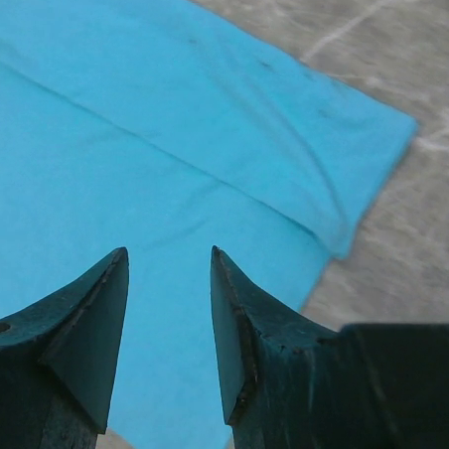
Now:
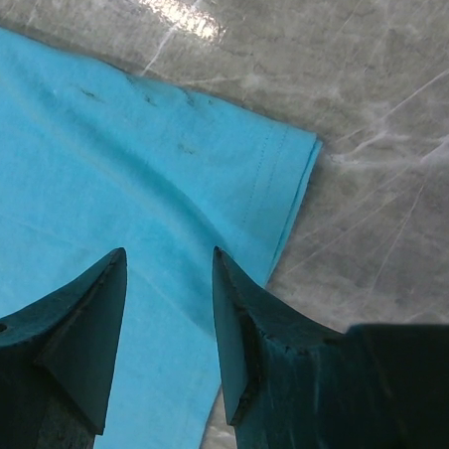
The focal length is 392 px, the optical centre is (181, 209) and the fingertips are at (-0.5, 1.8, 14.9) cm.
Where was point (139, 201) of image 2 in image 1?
[279, 147]
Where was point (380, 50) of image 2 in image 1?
out of view
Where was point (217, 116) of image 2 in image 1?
[349, 96]
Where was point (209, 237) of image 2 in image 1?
[325, 181]
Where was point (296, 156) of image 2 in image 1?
[396, 133]
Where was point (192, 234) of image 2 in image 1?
[313, 177]
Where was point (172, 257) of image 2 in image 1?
[298, 189]
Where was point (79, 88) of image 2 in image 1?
[258, 60]
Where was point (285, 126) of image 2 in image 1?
[394, 110]
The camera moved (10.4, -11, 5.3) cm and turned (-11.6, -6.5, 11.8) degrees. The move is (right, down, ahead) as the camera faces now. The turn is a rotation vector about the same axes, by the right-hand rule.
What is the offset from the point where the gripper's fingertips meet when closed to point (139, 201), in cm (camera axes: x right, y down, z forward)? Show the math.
Match in image 1: (279, 147)
Lens distortion: small
Corrected for the turn = (279, 147) rotated by (11.6, 6.5, -11.8) degrees = (310, 32)
Shift in x = 310 - 139 = 171 px
Pixels from centre = 310 - 181 = 129 px
Depth = (focal length * move right - pixels from centre * move ahead) / shift = (392 * 10.4 - 129 * 5.3) / 171 = (4076.8 - 683.7) / 171 = 3393.1 / 171 = 19.8 cm
Right of the camera = (x - centre x) * depth / focal length = (139 - 181) * 19.8 / 392 = -2.1 cm
Down from the camera = (y - centre y) * depth / focal length = (201 - 209) * 19.8 / 392 = -0.4 cm
Offset = (right, down, depth) - fingertips = (-2.1, -0.4, 19.8) - (-0.5, 1.8, 14.9) = (-1.6, -2.2, 4.9) cm
Would the fingertips close on that exact spot? no
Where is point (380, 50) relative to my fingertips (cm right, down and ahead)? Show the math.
Match in image 1: out of view, so can't triangulate
Depth: about 15.9 cm
Right of the camera: about 8.2 cm
Down from the camera: about -6.6 cm
Offset = (right, down, depth) - fingertips = (8.2, -6.6, 15.9) - (-0.5, 1.8, 14.9) = (8.7, -8.4, 1.0) cm
Would the fingertips close on that exact spot? no
